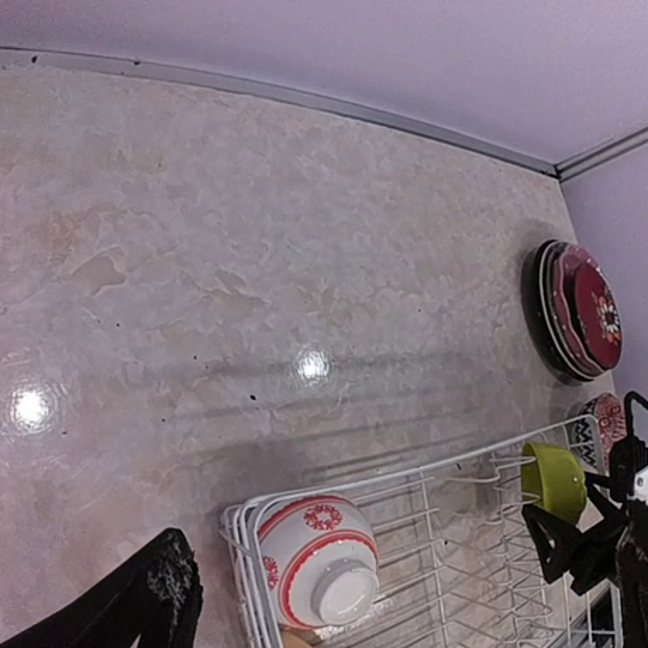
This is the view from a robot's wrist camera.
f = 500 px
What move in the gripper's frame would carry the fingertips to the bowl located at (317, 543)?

5.3 cm to the left / 17.8 cm down / 13.8 cm forward

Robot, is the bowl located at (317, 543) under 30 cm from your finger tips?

yes

